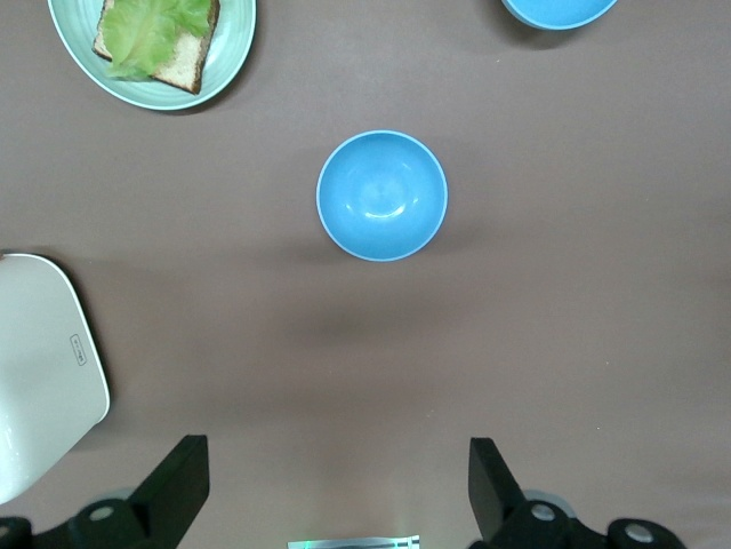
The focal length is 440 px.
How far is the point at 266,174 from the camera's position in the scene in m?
0.494

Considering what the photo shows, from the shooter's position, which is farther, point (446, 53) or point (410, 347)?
point (410, 347)

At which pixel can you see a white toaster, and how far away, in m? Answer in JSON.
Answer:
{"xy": [40, 367], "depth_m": 0.445}

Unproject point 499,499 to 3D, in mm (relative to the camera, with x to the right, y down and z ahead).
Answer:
(34, 57, 114)

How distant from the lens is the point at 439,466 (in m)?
0.609

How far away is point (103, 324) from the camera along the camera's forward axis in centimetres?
54.2

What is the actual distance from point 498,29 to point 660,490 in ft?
2.131

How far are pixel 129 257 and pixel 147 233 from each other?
3.8 centimetres

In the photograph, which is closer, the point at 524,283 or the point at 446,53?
the point at 446,53

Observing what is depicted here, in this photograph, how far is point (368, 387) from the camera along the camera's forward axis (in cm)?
57.2

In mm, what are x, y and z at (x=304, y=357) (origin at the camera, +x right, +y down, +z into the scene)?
(-82, 98, 559)

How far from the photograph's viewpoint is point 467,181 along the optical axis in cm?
50.0

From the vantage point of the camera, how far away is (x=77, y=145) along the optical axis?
0.481 metres

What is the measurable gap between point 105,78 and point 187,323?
0.279 meters

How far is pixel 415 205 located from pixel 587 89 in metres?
0.222

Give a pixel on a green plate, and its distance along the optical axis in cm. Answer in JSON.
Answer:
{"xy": [233, 46], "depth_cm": 44.8}

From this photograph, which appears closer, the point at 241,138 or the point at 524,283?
the point at 241,138

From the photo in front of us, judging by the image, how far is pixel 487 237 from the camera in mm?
518

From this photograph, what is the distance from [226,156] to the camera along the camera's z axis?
0.487 metres
